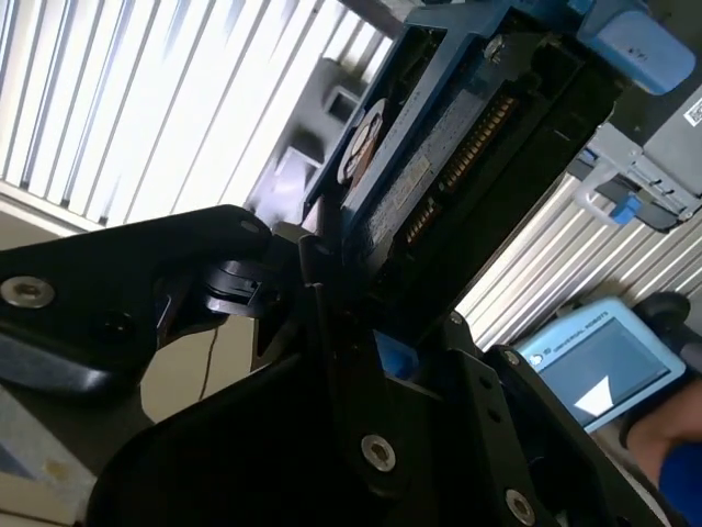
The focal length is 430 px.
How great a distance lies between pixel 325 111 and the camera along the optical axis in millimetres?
382

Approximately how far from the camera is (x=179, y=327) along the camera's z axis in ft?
0.310

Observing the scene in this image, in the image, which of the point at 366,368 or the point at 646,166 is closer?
the point at 366,368

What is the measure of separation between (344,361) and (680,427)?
0.860 m

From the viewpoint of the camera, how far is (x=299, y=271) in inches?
4.26

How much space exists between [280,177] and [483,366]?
38.4cm

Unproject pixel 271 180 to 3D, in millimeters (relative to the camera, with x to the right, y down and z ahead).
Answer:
(-84, -91, 453)

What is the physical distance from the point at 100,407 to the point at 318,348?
0.117 feet

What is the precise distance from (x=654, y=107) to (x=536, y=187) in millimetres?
279

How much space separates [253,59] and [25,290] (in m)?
0.390

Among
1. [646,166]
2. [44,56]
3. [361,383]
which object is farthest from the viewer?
[44,56]

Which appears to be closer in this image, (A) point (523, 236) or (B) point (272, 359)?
(B) point (272, 359)

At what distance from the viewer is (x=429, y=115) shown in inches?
4.55

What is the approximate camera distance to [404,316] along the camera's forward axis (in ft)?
0.352

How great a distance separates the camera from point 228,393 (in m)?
0.071

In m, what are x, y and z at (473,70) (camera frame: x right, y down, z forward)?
(0.029, -0.047, 0.104)

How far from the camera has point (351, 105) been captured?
391mm

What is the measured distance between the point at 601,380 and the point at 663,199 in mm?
368

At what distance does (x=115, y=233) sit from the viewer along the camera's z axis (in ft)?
0.268

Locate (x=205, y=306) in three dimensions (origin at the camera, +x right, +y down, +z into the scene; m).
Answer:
(-0.034, 0.009, 0.100)

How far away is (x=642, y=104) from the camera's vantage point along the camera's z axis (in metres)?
0.304

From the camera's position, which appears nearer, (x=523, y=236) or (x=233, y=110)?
(x=233, y=110)

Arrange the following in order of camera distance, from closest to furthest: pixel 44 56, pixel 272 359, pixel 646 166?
pixel 272 359, pixel 646 166, pixel 44 56
